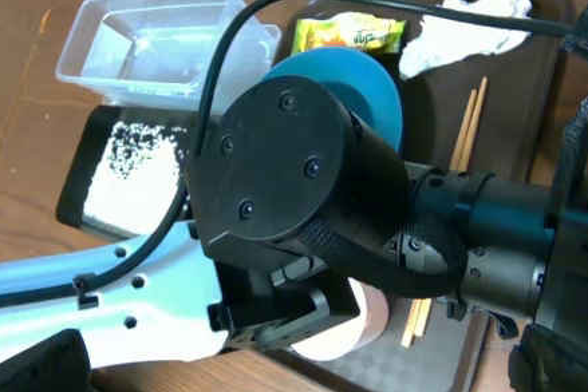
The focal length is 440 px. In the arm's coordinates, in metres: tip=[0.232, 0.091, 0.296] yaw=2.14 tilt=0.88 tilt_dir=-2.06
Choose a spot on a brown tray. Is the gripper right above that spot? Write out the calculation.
Brown tray: at (385, 375)
Where the gripper would land: (492, 351)
Error right in the picture: about -0.089 m
Error up in the picture: about -0.021 m
Picture right, in the arm's axes = (cos(yaw), sin(yaw)) = (cos(2.14), sin(2.14)) = (-0.539, 0.842)
Picture up, in the arm's axes = (-sin(yaw), cos(yaw)) = (-0.842, -0.539)
Move = error right * picture right + error up * picture up = -0.089 * (-0.539, 0.842) + (-0.021) * (-0.842, -0.539) = (0.066, -0.064) m
Goal = tip + move = (0.232, 0.091) + (0.066, -0.064) = (0.298, 0.027) m
Distance to move = sqrt(0.066^2 + (-0.064)^2) = 0.092 m
Lined up (within 0.02 m)? 0.092 >= 0.02, so no
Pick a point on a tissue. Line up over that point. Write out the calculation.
Tissue: at (450, 40)
Where the gripper would land: (492, 351)
Error right in the picture: about 0.003 m
Error up in the picture: about 0.275 m
Picture right, in the arm's axes = (cos(yaw), sin(yaw)) = (cos(2.14), sin(2.14)) = (-0.539, 0.842)
Picture up, in the arm's axes = (-sin(yaw), cos(yaw)) = (-0.842, -0.539)
Move = error right * picture right + error up * picture up = 0.003 * (-0.539, 0.842) + 0.275 * (-0.842, -0.539) = (-0.233, -0.146) m
Goal = tip + move = (0.232, 0.091) + (-0.233, -0.146) = (-0.001, -0.055) m
Distance to move = sqrt((-0.233)^2 + (-0.146)^2) = 0.275 m
Already lined up (within 0.02 m)? 0.275 >= 0.02, so no
